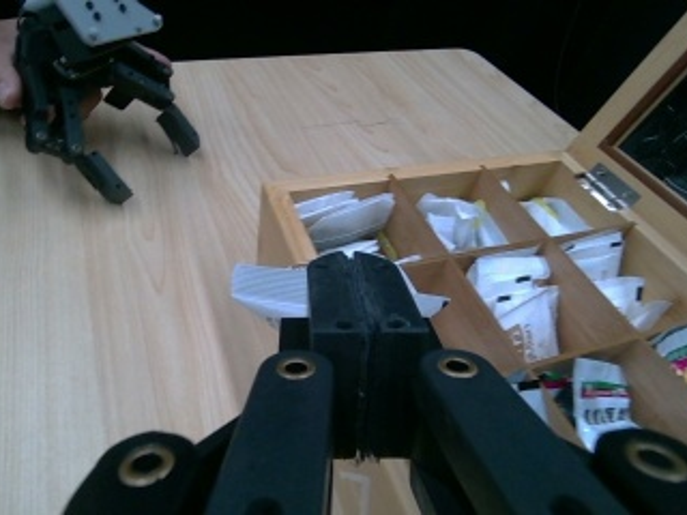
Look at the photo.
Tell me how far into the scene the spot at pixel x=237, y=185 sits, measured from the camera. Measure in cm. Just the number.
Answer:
37.8
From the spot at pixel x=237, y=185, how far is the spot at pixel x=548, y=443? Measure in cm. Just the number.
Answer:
34.9
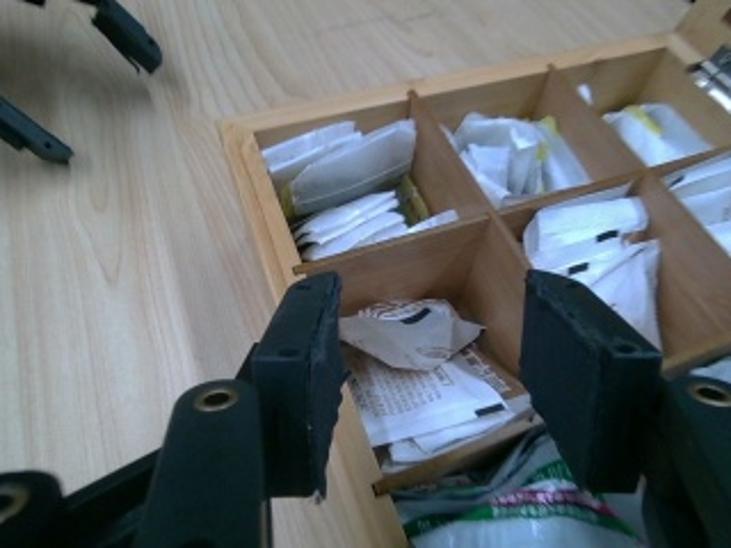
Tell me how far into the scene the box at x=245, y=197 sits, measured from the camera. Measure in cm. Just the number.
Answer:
17.5
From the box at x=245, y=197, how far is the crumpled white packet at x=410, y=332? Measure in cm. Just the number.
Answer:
7.4
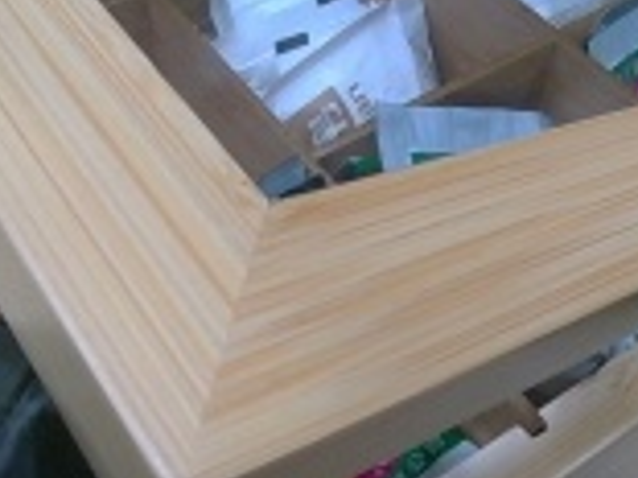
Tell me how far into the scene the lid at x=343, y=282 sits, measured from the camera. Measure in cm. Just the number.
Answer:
8.6
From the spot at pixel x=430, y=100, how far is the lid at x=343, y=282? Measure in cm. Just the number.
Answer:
11.4
